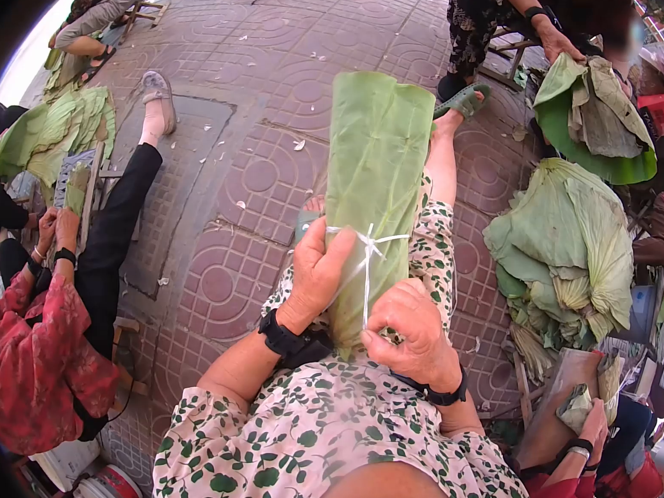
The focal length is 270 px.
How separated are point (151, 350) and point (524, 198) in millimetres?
1269

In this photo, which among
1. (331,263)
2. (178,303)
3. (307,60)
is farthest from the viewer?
(307,60)

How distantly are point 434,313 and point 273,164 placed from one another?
0.601 metres

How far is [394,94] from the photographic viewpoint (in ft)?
0.819

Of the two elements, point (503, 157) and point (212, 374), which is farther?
point (503, 157)

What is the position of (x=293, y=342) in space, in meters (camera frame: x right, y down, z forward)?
(-0.049, 0.114, 0.308)

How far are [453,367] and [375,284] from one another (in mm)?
133

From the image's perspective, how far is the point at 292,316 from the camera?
0.294m

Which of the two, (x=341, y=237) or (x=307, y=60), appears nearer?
(x=341, y=237)

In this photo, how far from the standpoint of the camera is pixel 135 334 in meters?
0.633

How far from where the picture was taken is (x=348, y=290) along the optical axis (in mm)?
306

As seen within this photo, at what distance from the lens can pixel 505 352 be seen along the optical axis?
0.709 m

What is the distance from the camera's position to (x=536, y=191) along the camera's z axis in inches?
24.71

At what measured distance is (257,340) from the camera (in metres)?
0.301

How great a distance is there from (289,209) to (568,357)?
2.577 ft

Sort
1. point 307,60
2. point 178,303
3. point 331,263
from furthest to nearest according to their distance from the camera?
point 307,60 > point 178,303 > point 331,263

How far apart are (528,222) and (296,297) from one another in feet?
2.335

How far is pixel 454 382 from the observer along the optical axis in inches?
9.90

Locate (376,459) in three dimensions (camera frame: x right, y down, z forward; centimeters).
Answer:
(3.1, 16.9, 16.0)

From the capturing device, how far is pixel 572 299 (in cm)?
48.7

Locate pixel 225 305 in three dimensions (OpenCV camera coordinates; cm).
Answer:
(-29.0, 14.7, 65.9)

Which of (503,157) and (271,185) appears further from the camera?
(503,157)

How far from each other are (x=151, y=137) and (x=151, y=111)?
83mm
